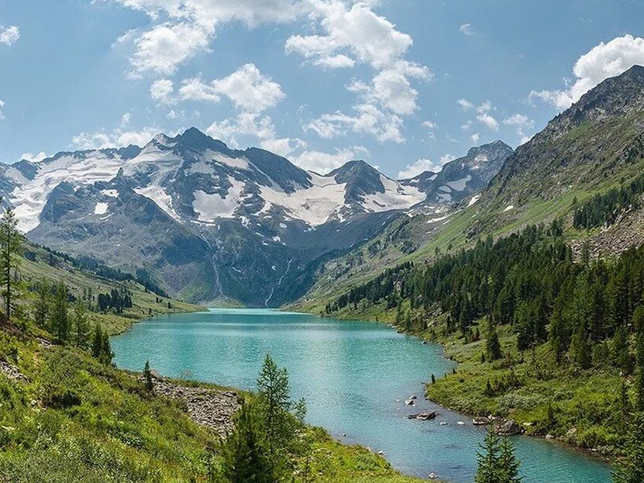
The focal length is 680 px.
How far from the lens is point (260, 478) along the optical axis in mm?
24058

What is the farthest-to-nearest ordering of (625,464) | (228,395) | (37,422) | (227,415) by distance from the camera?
(228,395) > (227,415) > (37,422) > (625,464)

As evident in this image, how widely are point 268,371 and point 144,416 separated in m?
17.1

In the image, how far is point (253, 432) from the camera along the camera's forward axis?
2441 cm

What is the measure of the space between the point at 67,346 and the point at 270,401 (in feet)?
158

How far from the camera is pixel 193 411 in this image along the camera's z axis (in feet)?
218

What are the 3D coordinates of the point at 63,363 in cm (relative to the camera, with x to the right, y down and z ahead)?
(-1816, 898, 5502)

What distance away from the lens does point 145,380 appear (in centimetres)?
6860

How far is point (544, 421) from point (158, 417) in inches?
1500

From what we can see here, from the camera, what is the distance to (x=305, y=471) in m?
41.1

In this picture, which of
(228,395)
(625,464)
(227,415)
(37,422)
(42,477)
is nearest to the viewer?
(42,477)

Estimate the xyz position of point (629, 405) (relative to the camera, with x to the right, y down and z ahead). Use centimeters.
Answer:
(2957, 1591, 6077)

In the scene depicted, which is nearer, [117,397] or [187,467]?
[187,467]

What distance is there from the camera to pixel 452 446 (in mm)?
63158

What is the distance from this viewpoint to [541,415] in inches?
2754

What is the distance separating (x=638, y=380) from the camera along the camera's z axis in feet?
207

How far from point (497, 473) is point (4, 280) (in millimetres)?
64751

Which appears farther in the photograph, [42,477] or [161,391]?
[161,391]

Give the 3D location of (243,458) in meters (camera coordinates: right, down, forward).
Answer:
(-2.41, 7.32, 24.00)

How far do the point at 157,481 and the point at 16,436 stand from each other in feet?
19.9

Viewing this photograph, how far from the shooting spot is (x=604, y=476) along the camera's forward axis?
5041 cm

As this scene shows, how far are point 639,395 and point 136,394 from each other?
146 feet
